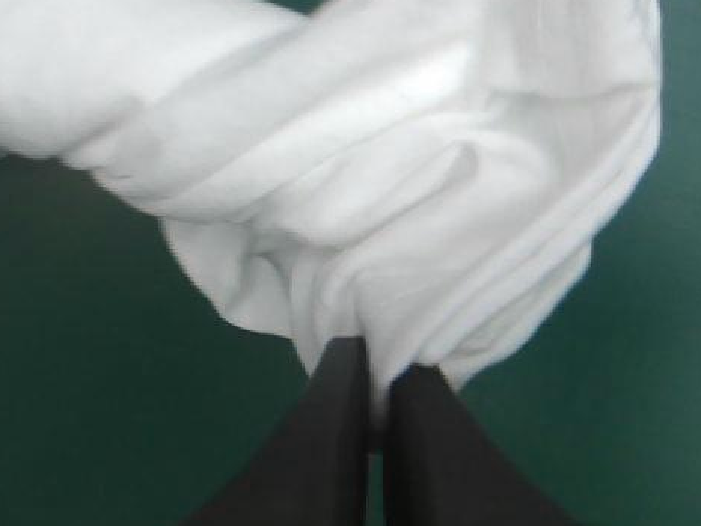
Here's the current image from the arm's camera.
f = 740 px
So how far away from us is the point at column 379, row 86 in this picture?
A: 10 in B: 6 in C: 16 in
B
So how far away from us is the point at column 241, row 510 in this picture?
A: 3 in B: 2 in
A
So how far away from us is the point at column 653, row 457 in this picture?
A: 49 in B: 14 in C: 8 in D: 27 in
C
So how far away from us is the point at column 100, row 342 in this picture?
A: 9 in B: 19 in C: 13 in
A
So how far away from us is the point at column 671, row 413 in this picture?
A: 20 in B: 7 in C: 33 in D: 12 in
B
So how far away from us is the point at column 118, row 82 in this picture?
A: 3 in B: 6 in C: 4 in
B
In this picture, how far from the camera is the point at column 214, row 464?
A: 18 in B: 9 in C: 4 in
B
